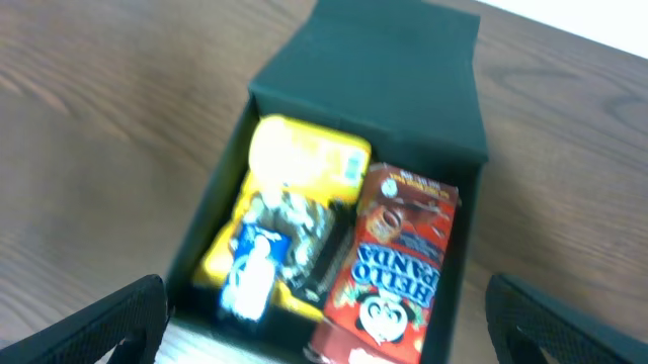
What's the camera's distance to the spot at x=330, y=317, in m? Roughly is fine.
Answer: Approximately 0.21 metres
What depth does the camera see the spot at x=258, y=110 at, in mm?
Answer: Approximately 278 millimetres
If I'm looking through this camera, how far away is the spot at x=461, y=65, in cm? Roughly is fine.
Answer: Approximately 38 centimetres
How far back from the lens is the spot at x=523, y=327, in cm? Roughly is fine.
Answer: Approximately 8 centimetres
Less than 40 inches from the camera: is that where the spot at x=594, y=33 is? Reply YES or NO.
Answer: YES
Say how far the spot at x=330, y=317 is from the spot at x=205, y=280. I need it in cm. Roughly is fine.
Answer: Approximately 11 centimetres
